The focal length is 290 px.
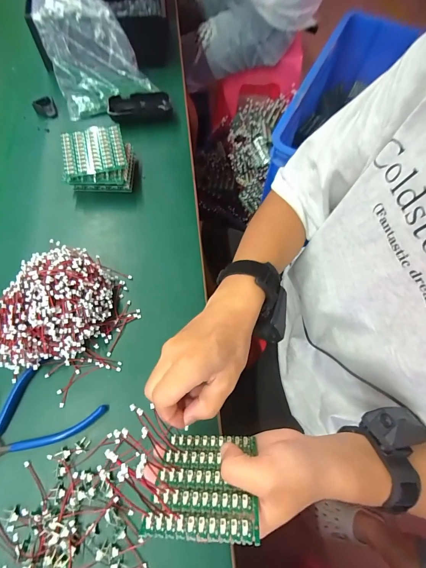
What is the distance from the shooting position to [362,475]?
0.242 m

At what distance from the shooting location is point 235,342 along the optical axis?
0.257m

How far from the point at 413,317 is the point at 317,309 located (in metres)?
0.124

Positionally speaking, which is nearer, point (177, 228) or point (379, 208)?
point (379, 208)

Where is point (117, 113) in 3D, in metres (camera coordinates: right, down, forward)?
(-0.170, -0.303, 0.508)

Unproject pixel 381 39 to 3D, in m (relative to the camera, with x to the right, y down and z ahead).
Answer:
(0.521, -0.757, 0.887)

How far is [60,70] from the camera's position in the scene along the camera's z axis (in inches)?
19.94

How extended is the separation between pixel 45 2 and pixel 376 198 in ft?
2.041

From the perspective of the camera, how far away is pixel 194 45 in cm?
98.0

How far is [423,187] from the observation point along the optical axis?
22.2 cm

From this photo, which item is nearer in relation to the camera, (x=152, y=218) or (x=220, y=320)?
(x=220, y=320)

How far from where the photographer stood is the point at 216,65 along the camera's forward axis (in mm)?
1012

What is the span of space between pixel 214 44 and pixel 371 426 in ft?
3.876

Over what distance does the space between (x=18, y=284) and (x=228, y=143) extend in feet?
2.720

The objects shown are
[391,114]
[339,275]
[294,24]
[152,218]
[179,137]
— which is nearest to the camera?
[391,114]

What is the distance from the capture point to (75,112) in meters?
0.517

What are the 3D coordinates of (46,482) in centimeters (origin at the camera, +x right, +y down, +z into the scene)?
(-17.5, 20.9, 30.1)

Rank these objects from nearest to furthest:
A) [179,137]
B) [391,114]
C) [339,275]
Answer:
[391,114], [339,275], [179,137]

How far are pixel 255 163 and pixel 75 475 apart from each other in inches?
34.57

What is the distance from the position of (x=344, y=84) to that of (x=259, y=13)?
0.364 metres

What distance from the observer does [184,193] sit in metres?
0.486

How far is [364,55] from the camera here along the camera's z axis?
893mm
